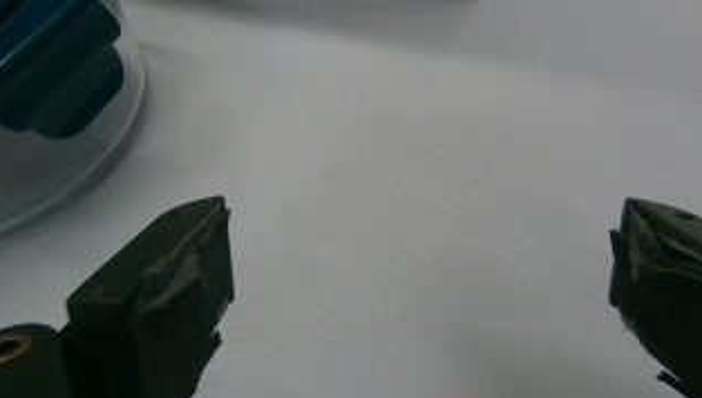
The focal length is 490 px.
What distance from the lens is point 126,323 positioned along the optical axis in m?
0.07

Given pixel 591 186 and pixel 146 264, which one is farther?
pixel 591 186

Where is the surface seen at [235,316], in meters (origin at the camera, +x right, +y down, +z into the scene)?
(-0.038, 0.039, 0.165)

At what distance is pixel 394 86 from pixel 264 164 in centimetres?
6.5

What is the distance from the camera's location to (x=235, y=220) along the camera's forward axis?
18.7 cm

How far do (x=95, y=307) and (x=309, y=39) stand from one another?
0.20m

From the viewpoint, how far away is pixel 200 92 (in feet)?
0.75

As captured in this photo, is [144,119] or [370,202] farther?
[144,119]

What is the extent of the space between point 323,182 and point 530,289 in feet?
0.28

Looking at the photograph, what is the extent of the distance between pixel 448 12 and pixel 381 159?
0.300 feet

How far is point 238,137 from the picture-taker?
0.689 ft

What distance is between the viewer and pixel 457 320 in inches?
5.95

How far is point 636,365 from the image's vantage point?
13.5cm

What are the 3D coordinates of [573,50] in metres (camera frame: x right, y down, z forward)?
(0.096, -0.064, 0.204)

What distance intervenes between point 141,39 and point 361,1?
0.384 feet

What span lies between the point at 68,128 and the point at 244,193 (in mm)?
63

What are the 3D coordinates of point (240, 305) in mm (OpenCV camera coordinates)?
(-37, 36, 167)

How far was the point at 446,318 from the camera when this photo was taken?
6.00 inches

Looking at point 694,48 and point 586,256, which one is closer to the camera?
point 586,256

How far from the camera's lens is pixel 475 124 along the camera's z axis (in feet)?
0.63

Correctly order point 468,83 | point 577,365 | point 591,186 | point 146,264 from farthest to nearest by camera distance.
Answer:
point 468,83, point 591,186, point 577,365, point 146,264

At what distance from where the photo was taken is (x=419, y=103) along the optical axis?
20.3 centimetres

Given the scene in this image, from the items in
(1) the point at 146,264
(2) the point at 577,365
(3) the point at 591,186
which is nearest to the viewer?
(1) the point at 146,264
